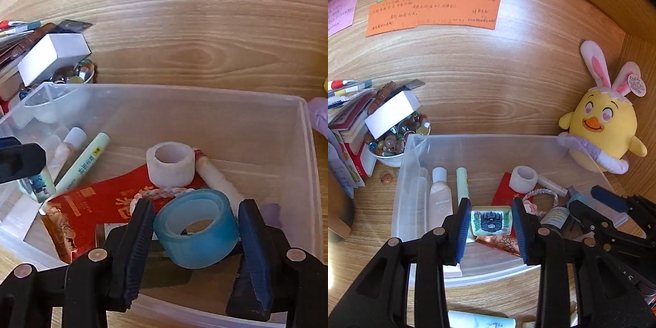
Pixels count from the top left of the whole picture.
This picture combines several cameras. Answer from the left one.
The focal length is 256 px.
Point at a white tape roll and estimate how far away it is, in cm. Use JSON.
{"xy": [170, 163], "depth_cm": 20.5}
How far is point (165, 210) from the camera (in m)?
0.125
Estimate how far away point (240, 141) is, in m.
0.220
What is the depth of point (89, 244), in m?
0.151
